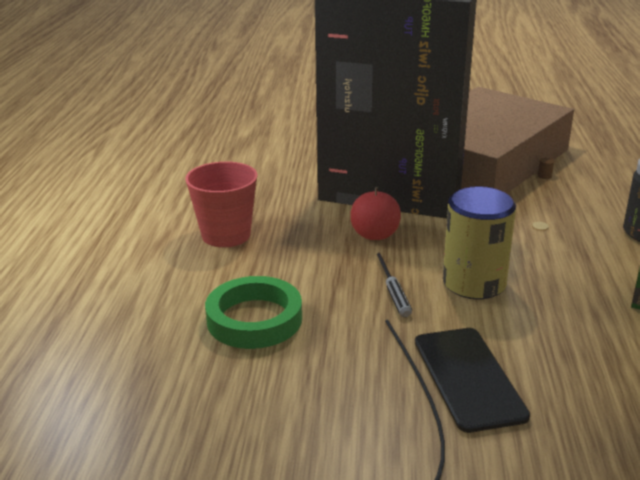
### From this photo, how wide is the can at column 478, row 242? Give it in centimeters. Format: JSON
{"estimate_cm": 7}

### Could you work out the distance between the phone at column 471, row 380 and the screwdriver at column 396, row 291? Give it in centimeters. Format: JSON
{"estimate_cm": 16}

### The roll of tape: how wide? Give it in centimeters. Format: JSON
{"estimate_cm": 10}

